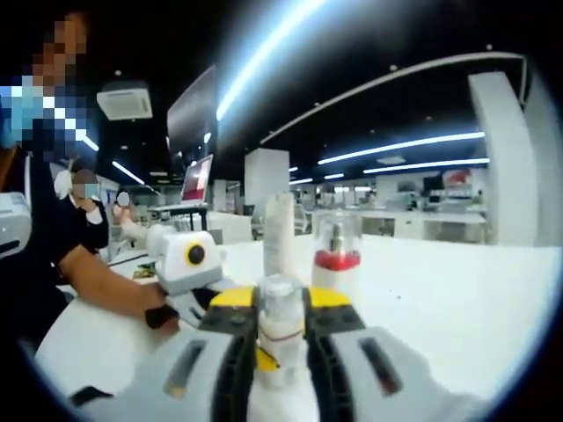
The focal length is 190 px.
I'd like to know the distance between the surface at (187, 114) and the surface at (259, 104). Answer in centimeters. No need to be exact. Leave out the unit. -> 252
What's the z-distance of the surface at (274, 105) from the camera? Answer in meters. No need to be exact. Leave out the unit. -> 3.00
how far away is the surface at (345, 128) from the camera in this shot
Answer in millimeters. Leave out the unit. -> 3764
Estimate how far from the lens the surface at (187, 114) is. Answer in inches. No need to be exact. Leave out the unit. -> 33
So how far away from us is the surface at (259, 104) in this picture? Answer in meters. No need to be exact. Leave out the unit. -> 2.96
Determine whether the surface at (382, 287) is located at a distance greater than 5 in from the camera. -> yes
